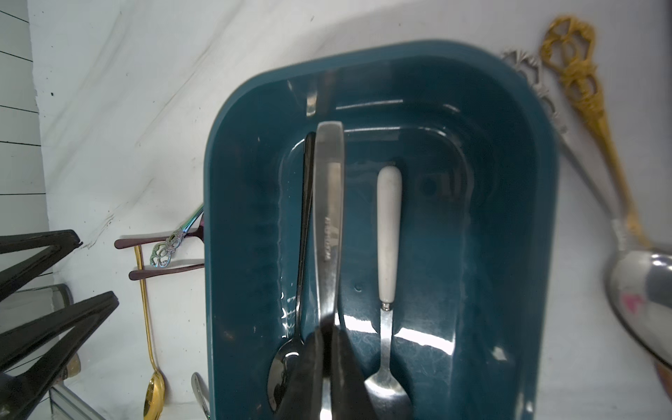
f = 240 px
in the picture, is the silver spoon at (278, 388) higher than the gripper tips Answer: no
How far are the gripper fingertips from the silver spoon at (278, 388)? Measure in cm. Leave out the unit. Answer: 3.4
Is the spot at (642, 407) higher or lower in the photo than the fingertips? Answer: lower
